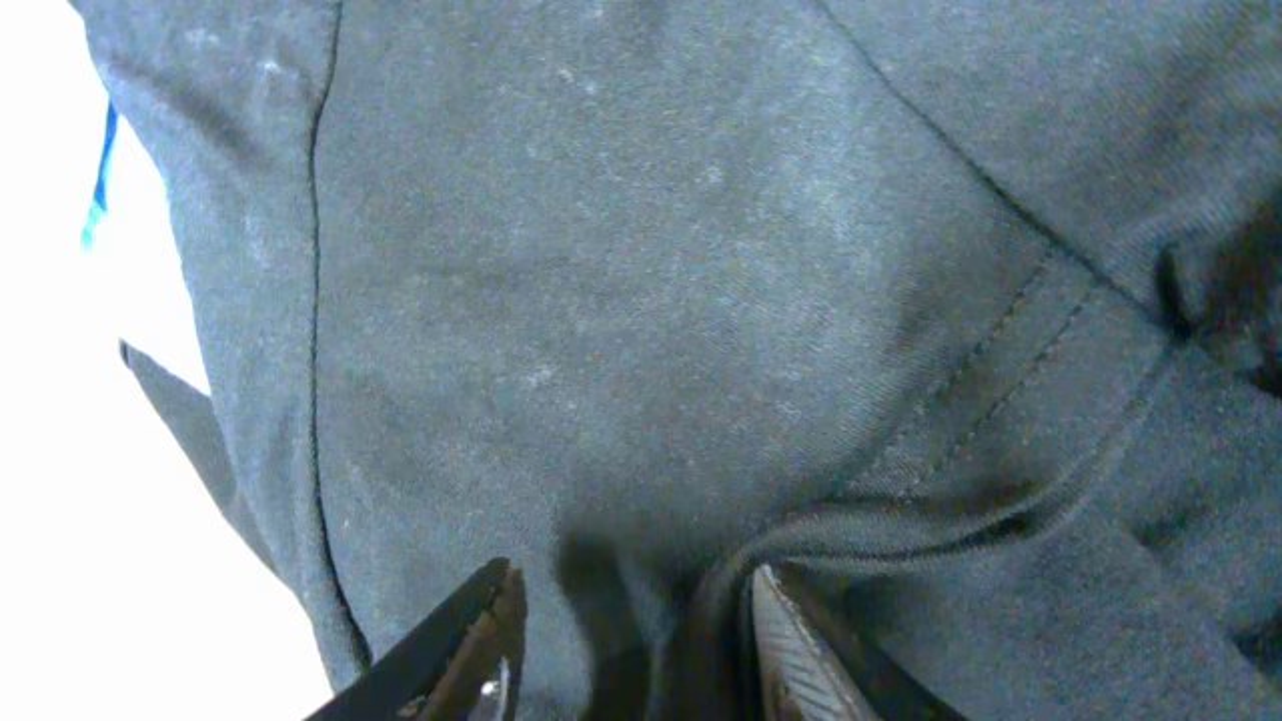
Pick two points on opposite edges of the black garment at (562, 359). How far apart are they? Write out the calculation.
Actual size ≈ 18.8 cm
Endpoints: (207, 359), (1206, 359)
Size in the image = 1206 − 207 = 999 px
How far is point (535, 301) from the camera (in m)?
0.116
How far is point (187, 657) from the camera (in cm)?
20.7
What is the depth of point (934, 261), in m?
0.093
